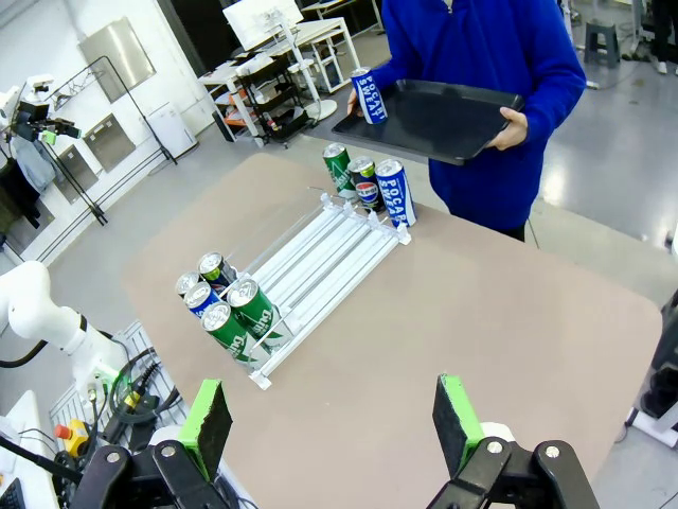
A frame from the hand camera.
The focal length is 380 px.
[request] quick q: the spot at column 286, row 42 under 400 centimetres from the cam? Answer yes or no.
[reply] yes
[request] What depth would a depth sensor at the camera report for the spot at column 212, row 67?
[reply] about 387 centimetres
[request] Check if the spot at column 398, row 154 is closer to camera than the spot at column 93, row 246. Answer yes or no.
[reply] yes
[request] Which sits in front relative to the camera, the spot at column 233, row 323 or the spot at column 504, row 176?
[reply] the spot at column 233, row 323
